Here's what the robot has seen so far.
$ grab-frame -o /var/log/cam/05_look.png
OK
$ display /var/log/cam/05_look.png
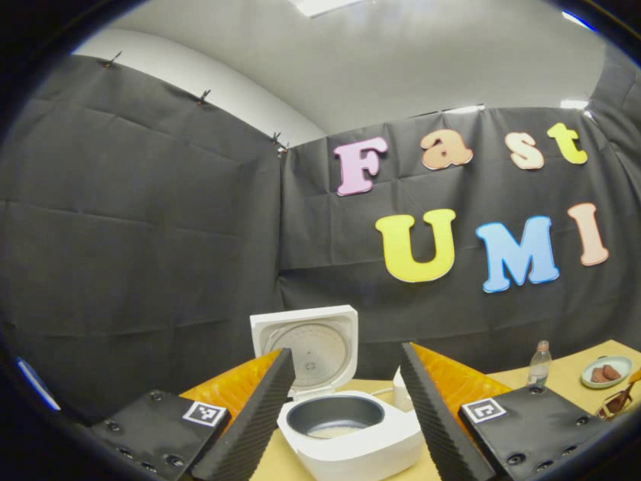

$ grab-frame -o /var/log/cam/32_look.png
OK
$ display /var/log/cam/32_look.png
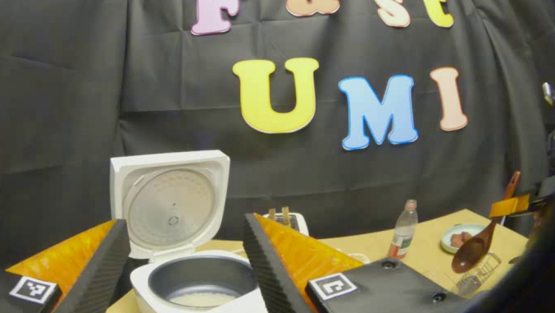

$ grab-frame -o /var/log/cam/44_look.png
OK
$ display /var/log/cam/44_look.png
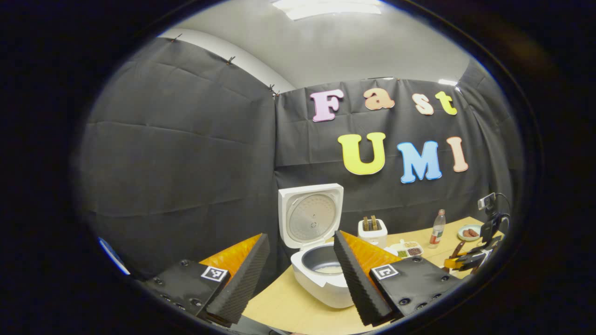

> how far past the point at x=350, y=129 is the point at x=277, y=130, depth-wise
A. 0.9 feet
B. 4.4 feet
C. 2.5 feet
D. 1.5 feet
A
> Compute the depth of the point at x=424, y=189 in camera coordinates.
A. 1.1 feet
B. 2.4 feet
B
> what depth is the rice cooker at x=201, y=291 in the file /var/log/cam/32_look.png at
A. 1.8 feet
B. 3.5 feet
A
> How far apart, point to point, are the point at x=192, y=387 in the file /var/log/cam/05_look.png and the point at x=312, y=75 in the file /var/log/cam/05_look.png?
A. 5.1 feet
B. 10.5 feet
B
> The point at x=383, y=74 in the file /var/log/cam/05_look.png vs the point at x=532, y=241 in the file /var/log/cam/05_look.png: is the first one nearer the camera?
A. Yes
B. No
B
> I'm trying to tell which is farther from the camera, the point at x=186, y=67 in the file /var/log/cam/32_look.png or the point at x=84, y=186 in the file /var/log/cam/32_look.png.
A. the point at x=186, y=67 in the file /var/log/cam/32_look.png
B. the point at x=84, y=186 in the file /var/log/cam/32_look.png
A
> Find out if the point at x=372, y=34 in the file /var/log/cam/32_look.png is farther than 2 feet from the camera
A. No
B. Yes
B
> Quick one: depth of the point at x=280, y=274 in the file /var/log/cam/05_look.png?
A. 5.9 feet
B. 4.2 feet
B
